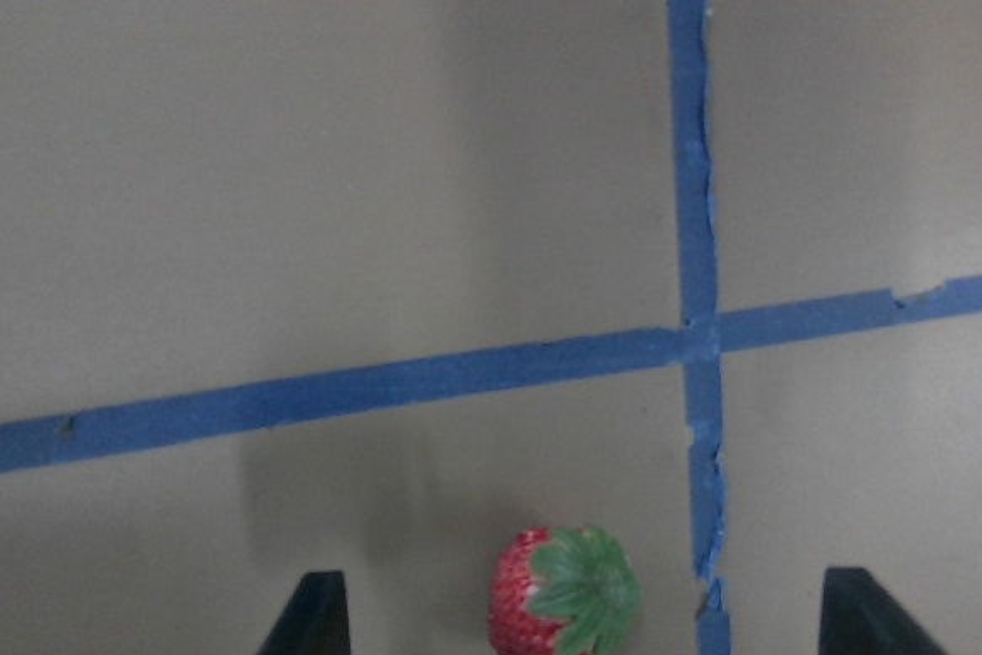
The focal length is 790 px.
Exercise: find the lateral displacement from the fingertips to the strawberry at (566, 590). 0.3 centimeters to the left
